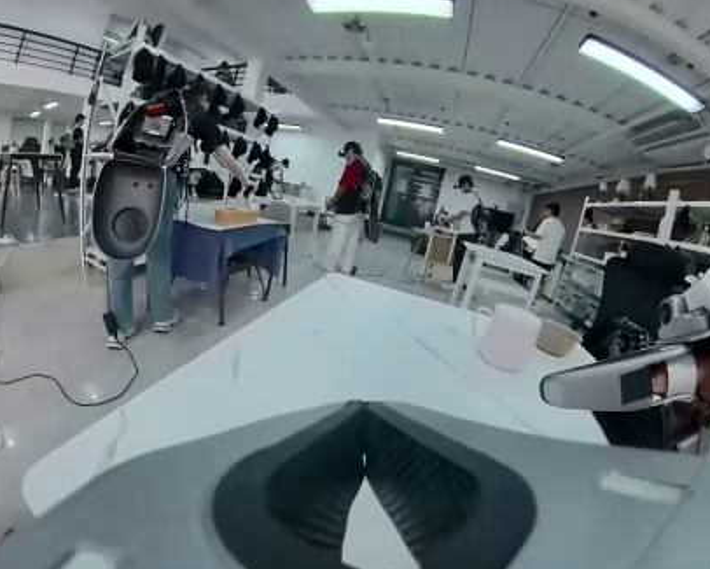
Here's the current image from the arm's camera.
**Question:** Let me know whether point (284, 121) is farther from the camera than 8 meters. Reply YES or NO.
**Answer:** NO.

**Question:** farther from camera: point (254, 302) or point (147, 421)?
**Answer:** Point (254, 302).

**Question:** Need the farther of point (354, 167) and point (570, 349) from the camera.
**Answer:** Point (354, 167).

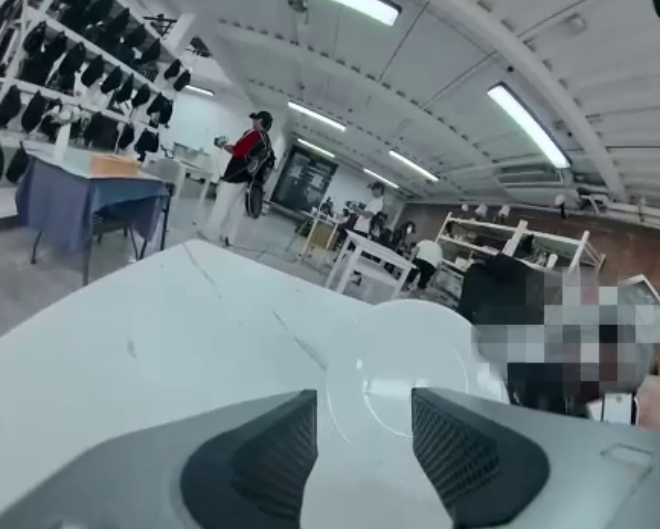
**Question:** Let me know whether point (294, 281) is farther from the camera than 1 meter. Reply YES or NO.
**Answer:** NO.

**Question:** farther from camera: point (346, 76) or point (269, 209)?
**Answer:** Point (269, 209).

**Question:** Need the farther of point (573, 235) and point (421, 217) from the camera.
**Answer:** Point (421, 217).

